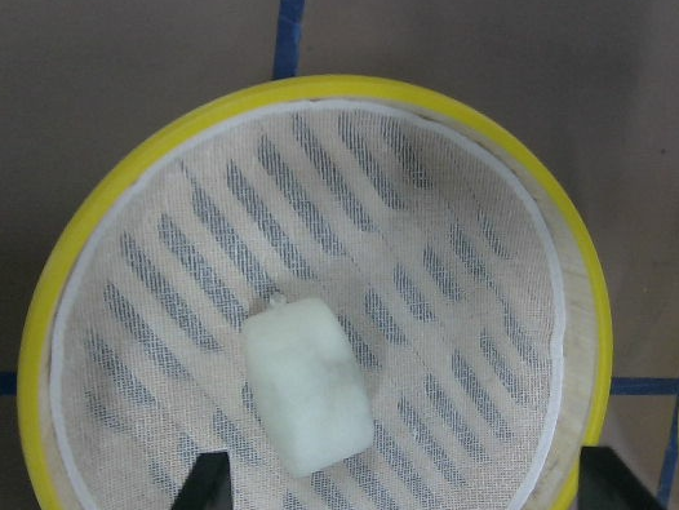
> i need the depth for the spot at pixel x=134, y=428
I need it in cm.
Around 23.1 centimetres.
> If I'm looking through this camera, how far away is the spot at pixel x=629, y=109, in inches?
Around 11.7 inches.
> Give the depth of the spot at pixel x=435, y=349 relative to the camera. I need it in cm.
Around 26.1 centimetres.
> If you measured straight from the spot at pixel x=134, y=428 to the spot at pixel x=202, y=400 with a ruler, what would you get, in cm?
Around 2.6 centimetres.
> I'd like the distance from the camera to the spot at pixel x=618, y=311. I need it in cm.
Around 31.6 centimetres.
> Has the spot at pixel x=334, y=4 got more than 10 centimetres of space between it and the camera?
Yep.
